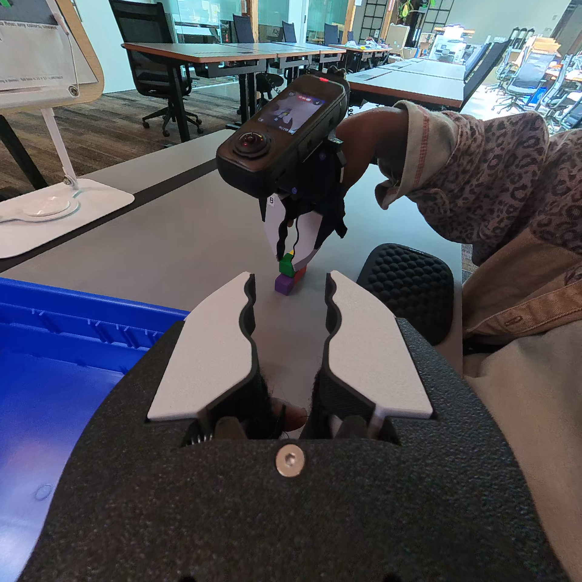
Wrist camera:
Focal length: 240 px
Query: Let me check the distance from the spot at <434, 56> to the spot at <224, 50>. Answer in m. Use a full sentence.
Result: Measured in 3D, the distance from the spot at <434, 56> to the spot at <224, 50> is 3.6 m.
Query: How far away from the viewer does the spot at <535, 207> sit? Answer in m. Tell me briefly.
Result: The spot at <535, 207> sits 0.3 m from the camera.
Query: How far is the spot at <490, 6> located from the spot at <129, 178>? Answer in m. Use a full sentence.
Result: distance from the spot at <490, 6> to the spot at <129, 178> is roughly 7.5 m
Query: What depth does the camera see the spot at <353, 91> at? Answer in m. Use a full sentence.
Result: In this image, the depth of the spot at <353, 91> is roughly 1.6 m.
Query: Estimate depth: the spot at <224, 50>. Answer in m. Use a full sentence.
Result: The spot at <224, 50> has a depth from the camera of 2.2 m.
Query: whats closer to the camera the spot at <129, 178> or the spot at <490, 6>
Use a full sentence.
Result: Between the spot at <129, 178> and the spot at <490, 6>, the one more in the foreground is the spot at <129, 178>.
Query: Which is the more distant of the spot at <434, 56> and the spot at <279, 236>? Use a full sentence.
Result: Looking at the spot at <434, 56> and the spot at <279, 236>, the one further back is the spot at <434, 56>.
